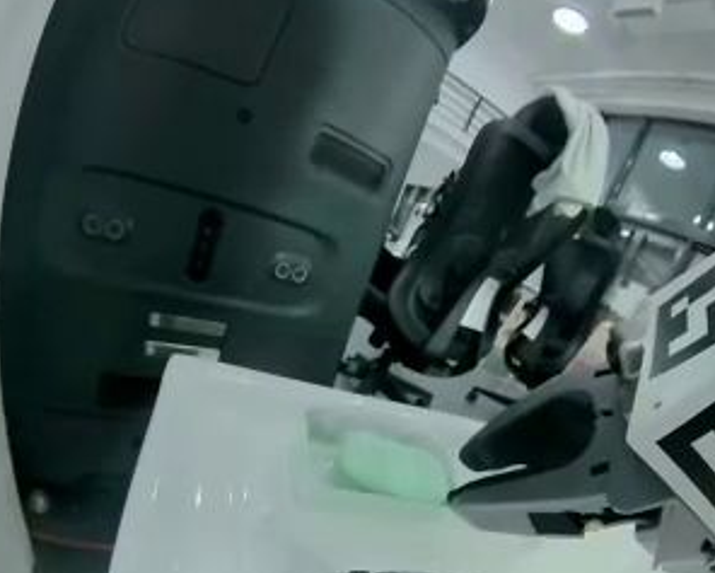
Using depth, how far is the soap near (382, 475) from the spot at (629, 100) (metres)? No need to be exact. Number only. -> 7.0
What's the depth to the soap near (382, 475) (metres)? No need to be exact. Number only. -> 0.2
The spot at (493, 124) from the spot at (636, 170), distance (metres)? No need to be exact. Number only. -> 5.9
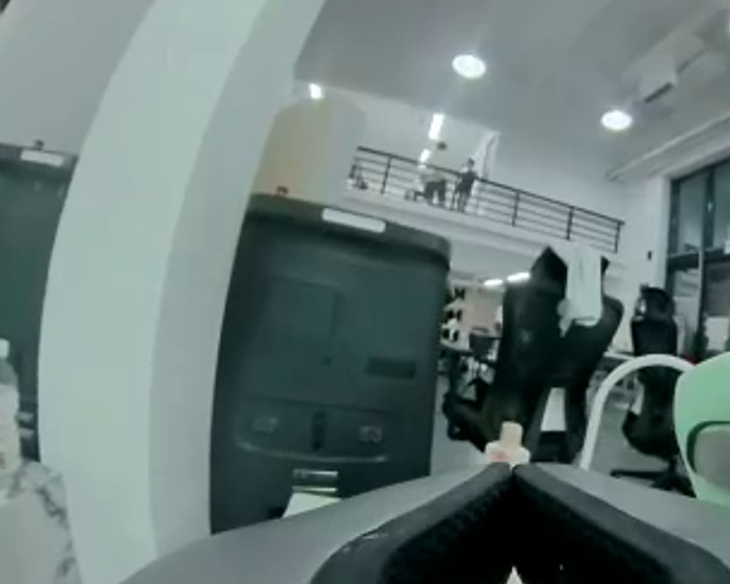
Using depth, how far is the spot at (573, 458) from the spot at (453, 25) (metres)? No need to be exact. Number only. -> 5.0
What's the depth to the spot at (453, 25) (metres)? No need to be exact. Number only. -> 4.0
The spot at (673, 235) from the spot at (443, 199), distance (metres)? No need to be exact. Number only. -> 4.3
